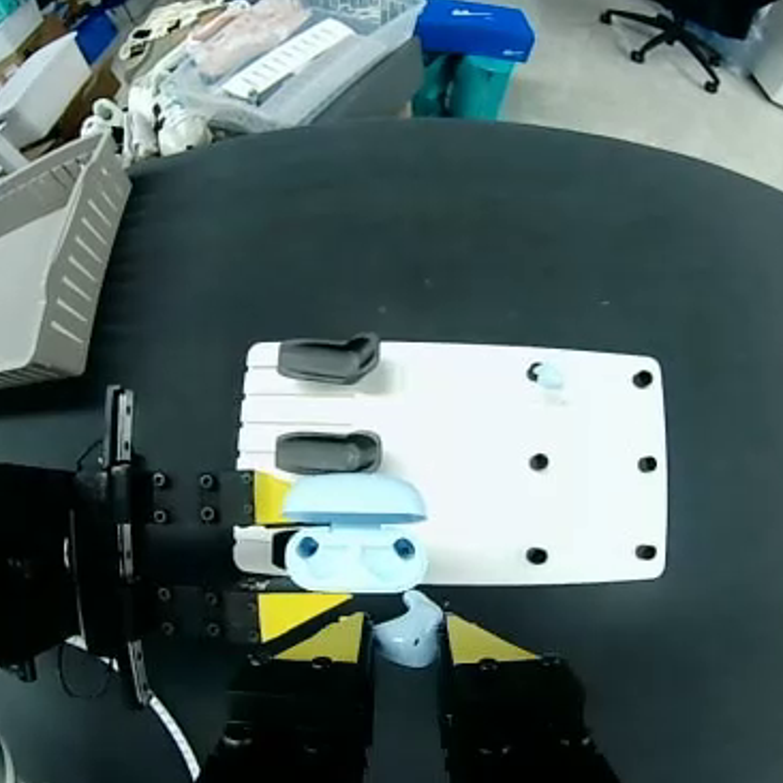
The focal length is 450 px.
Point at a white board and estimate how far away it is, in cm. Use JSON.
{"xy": [463, 418], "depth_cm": 29.2}
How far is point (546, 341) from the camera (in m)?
0.307
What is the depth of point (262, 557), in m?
0.284
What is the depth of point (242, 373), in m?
0.312
